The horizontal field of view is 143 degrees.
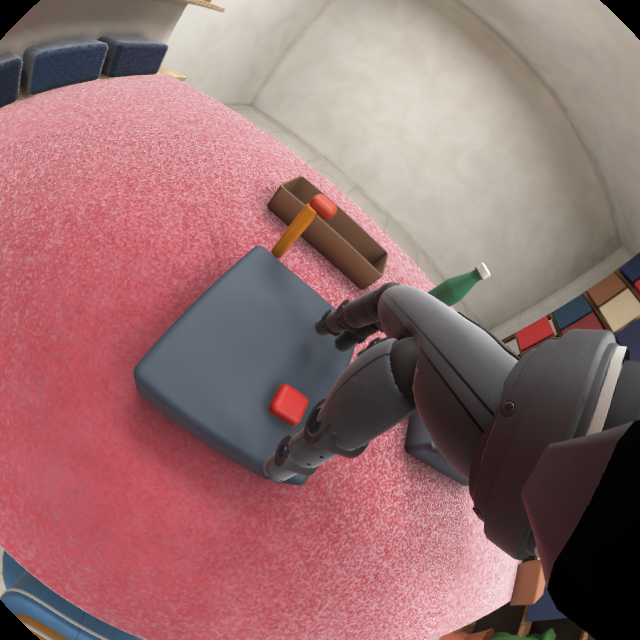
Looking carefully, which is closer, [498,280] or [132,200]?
[132,200]

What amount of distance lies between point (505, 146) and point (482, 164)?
41.1cm

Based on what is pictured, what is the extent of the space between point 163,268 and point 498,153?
3504 millimetres

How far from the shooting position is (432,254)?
10.762ft

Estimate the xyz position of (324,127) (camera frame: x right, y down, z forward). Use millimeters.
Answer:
(57, -2432, 2604)

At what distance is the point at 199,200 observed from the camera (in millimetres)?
306

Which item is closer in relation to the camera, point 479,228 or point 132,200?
point 132,200

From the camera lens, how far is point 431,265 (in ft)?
10.847

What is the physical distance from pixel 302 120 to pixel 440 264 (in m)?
2.738

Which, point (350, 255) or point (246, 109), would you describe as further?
point (246, 109)

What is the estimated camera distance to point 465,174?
2416 mm

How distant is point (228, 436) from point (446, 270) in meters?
3.800

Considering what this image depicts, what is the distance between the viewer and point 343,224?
0.450 metres

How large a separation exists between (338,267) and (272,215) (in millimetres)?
138

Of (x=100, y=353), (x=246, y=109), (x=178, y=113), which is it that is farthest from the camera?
(x=246, y=109)

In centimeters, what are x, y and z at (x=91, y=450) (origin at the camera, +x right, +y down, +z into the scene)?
(-17.6, 10.1, 12.3)

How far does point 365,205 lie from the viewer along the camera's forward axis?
111.88 inches

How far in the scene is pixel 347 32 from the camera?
5.296ft

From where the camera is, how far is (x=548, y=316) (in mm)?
2167

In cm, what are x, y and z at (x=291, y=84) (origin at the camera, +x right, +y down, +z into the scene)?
(-36.4, -300.4, 227.6)

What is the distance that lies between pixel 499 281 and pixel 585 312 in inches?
62.41

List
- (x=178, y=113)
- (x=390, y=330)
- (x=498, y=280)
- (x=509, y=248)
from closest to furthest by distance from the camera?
(x=390, y=330) < (x=178, y=113) < (x=509, y=248) < (x=498, y=280)

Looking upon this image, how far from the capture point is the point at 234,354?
0.593 ft
